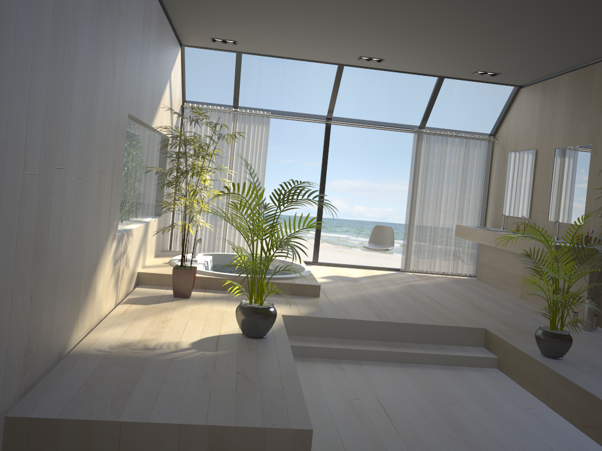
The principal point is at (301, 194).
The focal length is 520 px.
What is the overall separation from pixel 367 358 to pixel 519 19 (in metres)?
3.21

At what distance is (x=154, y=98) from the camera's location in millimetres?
5119

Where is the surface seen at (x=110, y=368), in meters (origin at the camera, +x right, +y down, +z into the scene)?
(-1.06, 0.97, 2.90)

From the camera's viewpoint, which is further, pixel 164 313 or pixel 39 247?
pixel 164 313

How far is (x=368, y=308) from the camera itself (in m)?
5.01

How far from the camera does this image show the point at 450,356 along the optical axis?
4.34 metres

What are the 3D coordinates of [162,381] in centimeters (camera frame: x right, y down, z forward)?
(-74, 100, 278)

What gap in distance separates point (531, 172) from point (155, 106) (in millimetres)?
4627

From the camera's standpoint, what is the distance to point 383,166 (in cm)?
1774

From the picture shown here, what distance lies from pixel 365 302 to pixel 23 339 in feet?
11.5

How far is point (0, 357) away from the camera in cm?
221

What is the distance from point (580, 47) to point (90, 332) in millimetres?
5119

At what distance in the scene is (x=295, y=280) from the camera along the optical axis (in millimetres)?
5409

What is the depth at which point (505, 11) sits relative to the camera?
174 inches

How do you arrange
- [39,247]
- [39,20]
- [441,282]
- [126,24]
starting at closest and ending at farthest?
[39,20], [39,247], [126,24], [441,282]

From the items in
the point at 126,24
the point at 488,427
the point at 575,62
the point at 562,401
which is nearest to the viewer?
the point at 488,427

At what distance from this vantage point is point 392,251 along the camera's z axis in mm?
17719

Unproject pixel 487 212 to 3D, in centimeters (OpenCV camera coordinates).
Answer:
(277, 28, 773)

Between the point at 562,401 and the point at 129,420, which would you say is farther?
the point at 562,401

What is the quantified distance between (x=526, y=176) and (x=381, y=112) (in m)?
11.3

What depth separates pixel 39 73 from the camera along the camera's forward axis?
2.33 m

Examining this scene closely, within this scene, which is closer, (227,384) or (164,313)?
(227,384)

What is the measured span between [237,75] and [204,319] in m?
3.83
